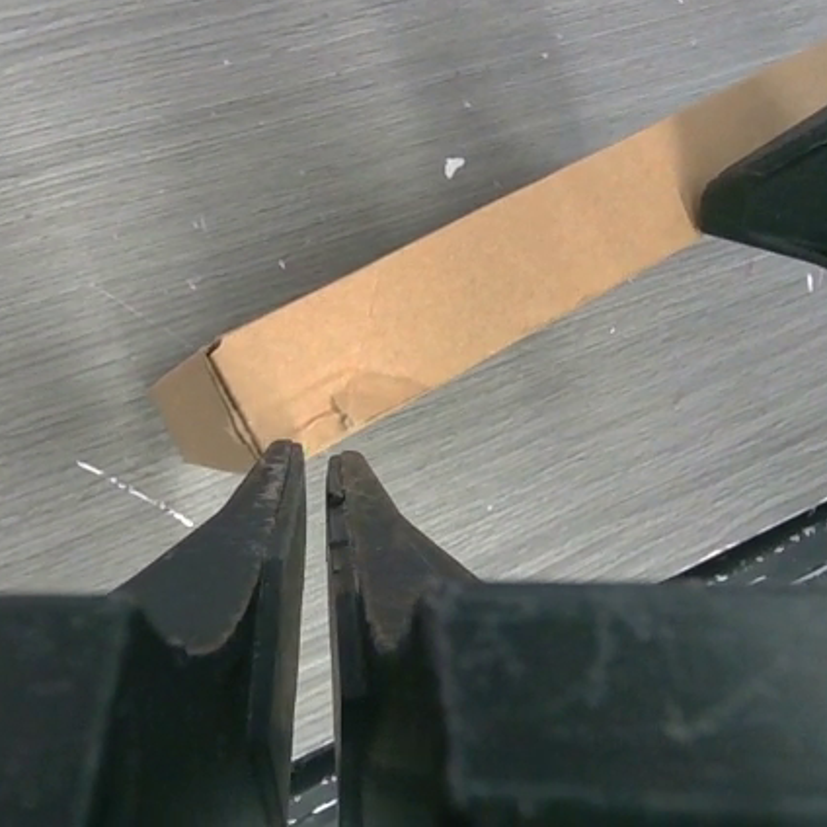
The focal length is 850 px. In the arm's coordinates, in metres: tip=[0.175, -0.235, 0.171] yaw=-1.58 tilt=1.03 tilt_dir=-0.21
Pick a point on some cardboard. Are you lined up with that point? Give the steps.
Cardboard: pixel (396, 328)
Spot straight below the gripper: (177, 467)
Error right in the image ~ 0.027 m
Error up in the image ~ 0.029 m
Image right, in the arm's axes = (cos(yaw), sin(yaw)) = (cos(-1.58), sin(-1.58)) = (-0.009, -1.000)
Image up, in the arm's axes = (-sin(yaw), cos(yaw)) = (1.000, -0.009)
Move = error right * image right + error up * image up = 0.027 * (-0.009, -1.000) + 0.029 * (1.000, -0.009) = (0.029, -0.027) m
Goal = tip + move = (0.175, -0.235) + (0.029, -0.027) = (0.204, -0.262) m
Distance to move = sqrt(0.029**2 + (-0.027)**2) = 0.040 m
Lined up (within 0.02 m)? 0.040 >= 0.02, so no
